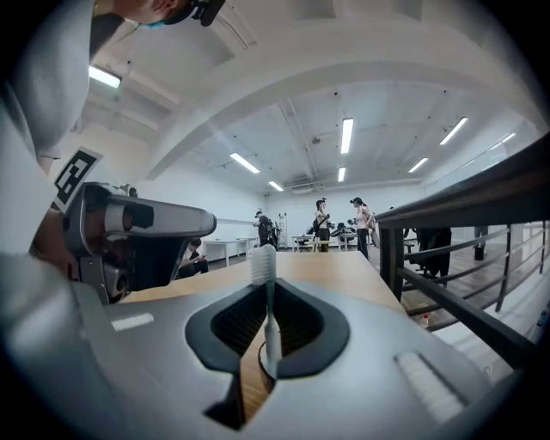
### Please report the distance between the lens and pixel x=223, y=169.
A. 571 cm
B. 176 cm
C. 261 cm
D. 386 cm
D. 386 cm

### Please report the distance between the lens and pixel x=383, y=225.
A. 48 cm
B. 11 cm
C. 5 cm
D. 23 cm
A. 48 cm

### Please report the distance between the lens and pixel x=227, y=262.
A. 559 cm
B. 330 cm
B. 330 cm

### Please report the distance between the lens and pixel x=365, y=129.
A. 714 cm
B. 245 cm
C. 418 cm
B. 245 cm

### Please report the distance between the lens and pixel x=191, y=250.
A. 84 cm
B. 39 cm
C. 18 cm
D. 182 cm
D. 182 cm

